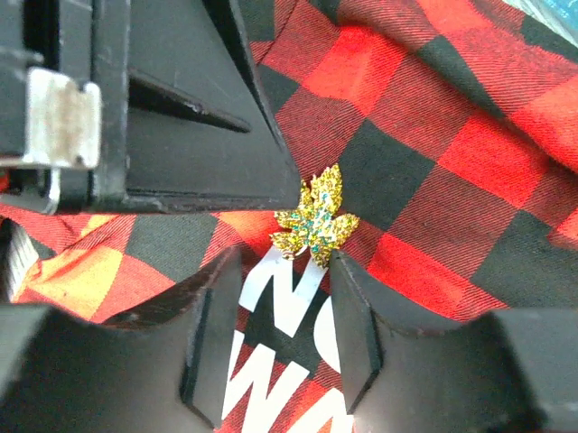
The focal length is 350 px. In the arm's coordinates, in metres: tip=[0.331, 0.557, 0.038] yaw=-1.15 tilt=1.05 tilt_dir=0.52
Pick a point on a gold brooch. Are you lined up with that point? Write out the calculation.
Gold brooch: pixel (316, 230)
Spot straight below the gripper: (286, 259)
Offset right in the image ≈ 0.013 m
Offset up in the image ≈ 0.013 m
Image right, in the arm's axes = (cos(yaw), sin(yaw)) = (cos(-1.15), sin(-1.15)) = (0.408, -0.913)
Image up, in the arm's axes = (-sin(yaw), cos(yaw)) = (0.913, 0.408)
Move = offset right · image right + offset up · image up = 0.013 · (0.408, -0.913) + 0.013 · (0.913, 0.408) = (0.017, -0.007) m
New position = tip + move = (0.331, 0.557) + (0.017, -0.007) = (0.348, 0.550) m
Length of the move = √(0.017² + (-0.007)²) = 0.018 m
Lined up (within 0.02 m)? 0.018 < 0.02, so yes
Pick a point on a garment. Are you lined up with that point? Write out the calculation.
Garment: pixel (440, 103)
Spot straight below the gripper: (286, 259)
Offset right in the image ≈ 0.067 m
Offset up in the image ≈ 0.066 m
Image right, in the arm's axes = (cos(yaw), sin(yaw)) = (cos(-1.15), sin(-1.15)) = (0.408, -0.913)
Image up, in the arm's axes = (-sin(yaw), cos(yaw)) = (0.913, 0.408)
Move = offset right · image right + offset up · image up = 0.067 · (0.408, -0.913) + 0.066 · (0.913, 0.408) = (0.088, -0.034) m
New position = tip + move = (0.331, 0.557) + (0.088, -0.034) = (0.419, 0.523) m
Length of the move = √(0.088² + (-0.034)²) = 0.094 m
Lined up (within 0.02 m)? 0.094 ≥ 0.02, so no
